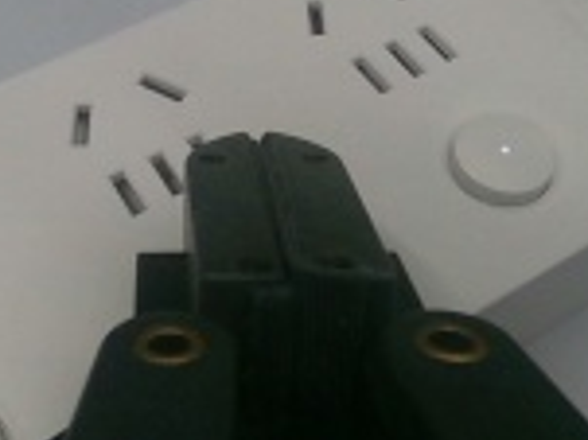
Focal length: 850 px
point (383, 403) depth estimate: 7.1 cm.
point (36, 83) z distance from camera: 12.6 cm.
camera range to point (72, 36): 17.4 cm.
